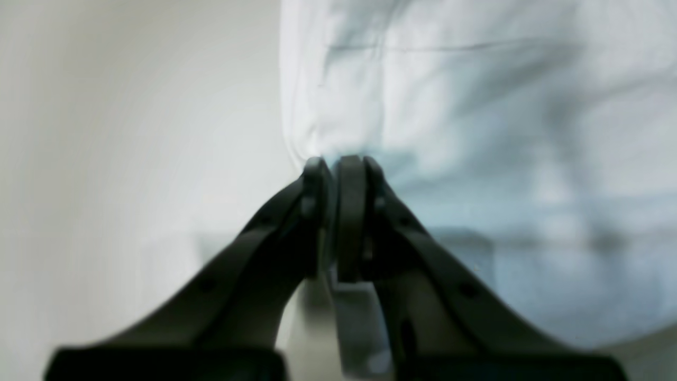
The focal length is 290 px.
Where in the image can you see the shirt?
(476, 106)

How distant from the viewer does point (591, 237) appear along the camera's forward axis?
0.118 m

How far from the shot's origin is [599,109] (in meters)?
0.127

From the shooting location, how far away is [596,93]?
12.7 cm

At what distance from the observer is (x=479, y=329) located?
0.175 feet

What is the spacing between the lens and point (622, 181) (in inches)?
4.84

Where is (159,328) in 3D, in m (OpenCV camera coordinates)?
(-0.033, 0.024, 0.051)

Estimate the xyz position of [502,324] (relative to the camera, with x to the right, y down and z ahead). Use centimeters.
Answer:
(3.0, 2.5, 5.5)

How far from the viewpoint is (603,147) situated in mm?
125

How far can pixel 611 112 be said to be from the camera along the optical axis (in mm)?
126

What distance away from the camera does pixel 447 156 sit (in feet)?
0.399
